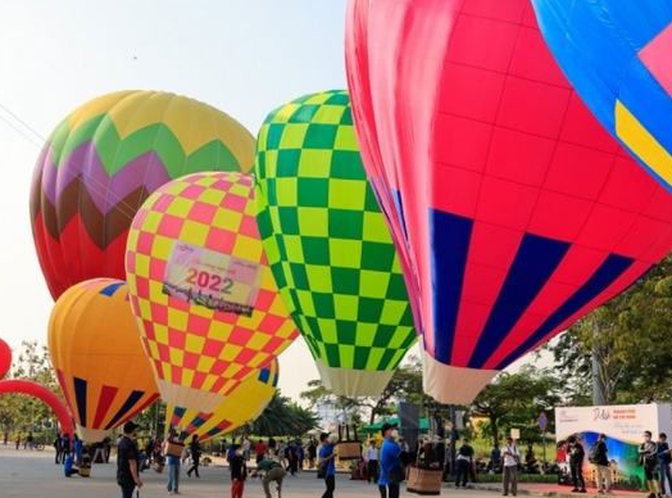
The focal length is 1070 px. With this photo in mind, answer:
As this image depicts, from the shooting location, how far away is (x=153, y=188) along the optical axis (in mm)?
33358

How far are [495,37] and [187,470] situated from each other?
62.3 feet

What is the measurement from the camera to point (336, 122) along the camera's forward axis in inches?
827

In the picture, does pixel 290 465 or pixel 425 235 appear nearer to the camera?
pixel 425 235

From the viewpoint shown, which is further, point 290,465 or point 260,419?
point 260,419

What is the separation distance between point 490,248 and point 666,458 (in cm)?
736

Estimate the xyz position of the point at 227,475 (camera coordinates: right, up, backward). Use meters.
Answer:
(-2.93, -6.13, -28.91)

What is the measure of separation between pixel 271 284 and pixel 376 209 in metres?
4.54

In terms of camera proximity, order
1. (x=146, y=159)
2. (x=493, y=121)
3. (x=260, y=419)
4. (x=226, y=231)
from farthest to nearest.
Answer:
(x=260, y=419)
(x=146, y=159)
(x=226, y=231)
(x=493, y=121)

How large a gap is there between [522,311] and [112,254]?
20980 mm

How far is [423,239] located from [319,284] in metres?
5.34

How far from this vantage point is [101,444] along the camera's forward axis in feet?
99.3

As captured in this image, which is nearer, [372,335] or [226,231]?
[372,335]

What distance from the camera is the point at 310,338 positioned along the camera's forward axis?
20.7m

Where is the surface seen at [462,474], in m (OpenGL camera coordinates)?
(2.88, -5.14, -24.42)

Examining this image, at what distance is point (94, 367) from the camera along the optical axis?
27094 mm

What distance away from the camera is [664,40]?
29.5ft

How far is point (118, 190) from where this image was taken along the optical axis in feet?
109

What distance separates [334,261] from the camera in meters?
20.1

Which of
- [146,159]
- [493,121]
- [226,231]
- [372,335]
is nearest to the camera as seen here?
[493,121]

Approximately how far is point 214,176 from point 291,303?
223 inches

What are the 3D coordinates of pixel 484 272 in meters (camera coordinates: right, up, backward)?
(2.08, -0.33, -14.98)

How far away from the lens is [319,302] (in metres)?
20.3
